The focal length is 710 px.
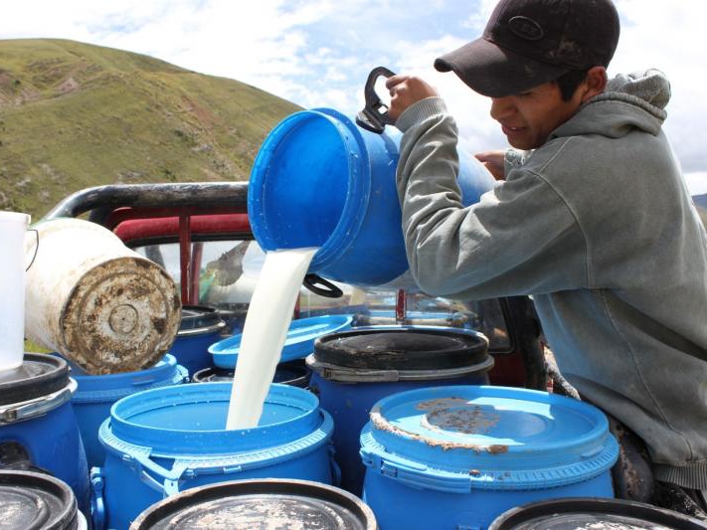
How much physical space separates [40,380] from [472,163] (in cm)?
150

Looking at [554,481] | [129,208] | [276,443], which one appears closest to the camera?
[554,481]

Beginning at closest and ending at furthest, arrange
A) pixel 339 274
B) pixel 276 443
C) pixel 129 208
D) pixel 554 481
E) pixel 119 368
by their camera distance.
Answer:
pixel 554 481
pixel 276 443
pixel 339 274
pixel 119 368
pixel 129 208

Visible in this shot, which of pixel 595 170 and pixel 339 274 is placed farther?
pixel 339 274

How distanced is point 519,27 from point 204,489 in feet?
4.32

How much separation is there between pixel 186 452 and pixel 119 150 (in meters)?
75.0

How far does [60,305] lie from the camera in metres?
2.58

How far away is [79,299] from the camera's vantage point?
2.57m

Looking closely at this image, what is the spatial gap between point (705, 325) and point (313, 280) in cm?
116

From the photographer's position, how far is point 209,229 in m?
4.47

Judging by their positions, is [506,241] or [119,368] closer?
[506,241]

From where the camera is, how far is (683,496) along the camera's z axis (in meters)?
1.74

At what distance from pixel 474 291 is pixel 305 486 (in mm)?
649

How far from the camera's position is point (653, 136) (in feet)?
5.57

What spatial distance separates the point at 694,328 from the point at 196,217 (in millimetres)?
3309

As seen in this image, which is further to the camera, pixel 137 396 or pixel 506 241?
pixel 137 396

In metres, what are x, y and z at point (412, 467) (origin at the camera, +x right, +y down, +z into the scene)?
(0.13, 0.44, 1.54)

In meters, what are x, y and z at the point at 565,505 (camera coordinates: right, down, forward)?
(0.43, 0.49, 1.45)

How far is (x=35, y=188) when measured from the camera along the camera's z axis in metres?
59.5

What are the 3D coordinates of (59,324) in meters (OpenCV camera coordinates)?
(-1.07, 0.22, 2.57)

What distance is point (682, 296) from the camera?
1.72 metres

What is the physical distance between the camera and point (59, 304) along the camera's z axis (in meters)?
2.59

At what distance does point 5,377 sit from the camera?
210 centimetres
